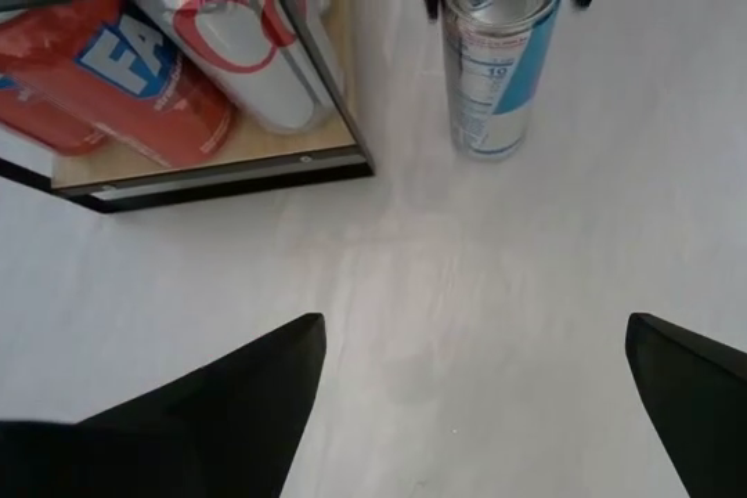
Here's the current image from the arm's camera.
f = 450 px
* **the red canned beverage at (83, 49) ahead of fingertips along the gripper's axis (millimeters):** 89
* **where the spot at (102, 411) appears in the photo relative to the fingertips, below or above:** below
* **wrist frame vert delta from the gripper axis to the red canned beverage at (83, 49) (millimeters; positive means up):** 71
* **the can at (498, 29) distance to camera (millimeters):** 184
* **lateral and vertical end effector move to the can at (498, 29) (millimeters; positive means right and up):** [18, 80]
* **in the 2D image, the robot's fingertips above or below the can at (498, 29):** below
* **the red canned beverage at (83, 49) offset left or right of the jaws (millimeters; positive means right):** -143
